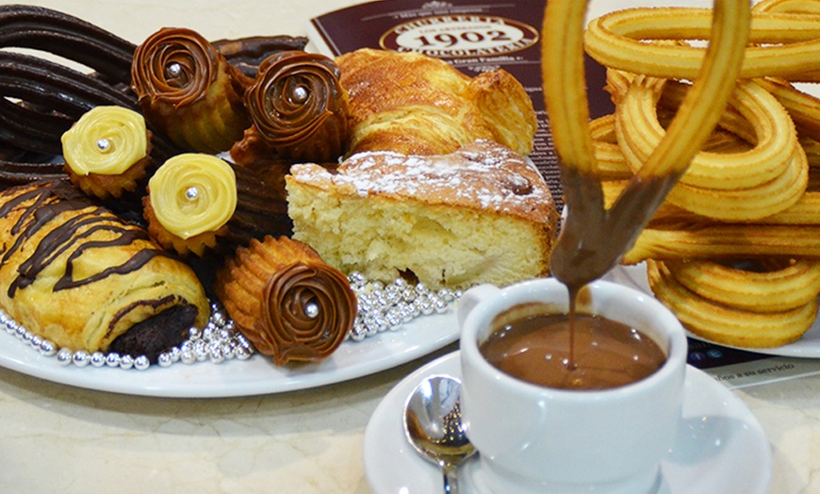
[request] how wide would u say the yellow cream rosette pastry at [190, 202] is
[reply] approx. 0.041 metres
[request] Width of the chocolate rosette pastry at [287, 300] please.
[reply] approx. 0.043 metres
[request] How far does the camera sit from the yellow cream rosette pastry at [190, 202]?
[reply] approx. 0.546 metres
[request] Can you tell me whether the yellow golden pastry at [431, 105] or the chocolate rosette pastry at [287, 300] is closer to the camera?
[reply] the chocolate rosette pastry
